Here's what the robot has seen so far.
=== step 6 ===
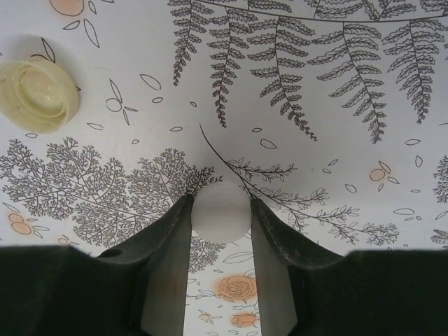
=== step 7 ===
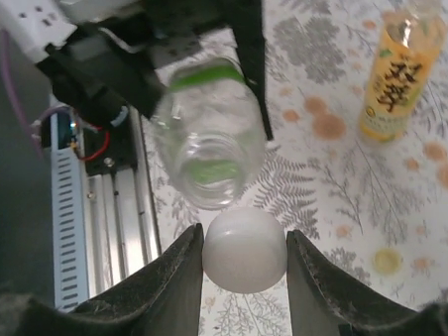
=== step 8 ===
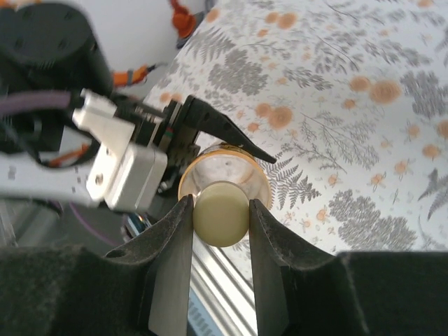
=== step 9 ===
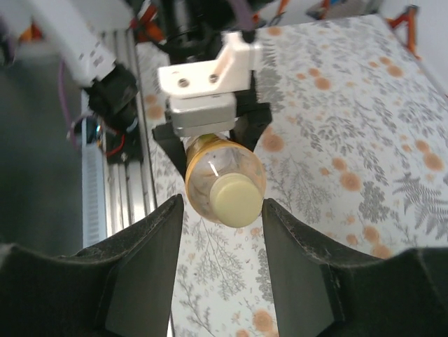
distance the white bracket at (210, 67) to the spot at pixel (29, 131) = 56.6 centimeters
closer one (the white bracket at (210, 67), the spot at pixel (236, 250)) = the white bracket at (210, 67)
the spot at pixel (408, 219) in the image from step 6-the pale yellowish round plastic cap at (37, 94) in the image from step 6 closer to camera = the pale yellowish round plastic cap at (37, 94) in the image from step 6
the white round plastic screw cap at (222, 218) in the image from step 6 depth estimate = 13.8 centimeters
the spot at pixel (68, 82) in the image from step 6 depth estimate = 11.4 centimeters
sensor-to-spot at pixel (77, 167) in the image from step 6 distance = 14.1 centimeters
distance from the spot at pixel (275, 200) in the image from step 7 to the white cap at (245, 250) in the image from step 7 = 36.0 centimeters
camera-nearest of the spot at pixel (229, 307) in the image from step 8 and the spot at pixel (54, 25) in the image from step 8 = the spot at pixel (54, 25) in the image from step 8
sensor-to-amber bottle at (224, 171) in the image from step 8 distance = 16.8 centimeters
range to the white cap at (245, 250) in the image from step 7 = 13.7 centimeters
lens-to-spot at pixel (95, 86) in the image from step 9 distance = 44.7 centimeters
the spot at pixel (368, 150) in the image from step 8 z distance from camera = 42.3 centimeters
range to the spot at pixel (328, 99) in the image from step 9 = 64.7 centimeters
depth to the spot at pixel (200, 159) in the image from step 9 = 18.8 centimeters
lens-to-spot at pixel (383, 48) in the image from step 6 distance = 10.8 centimeters
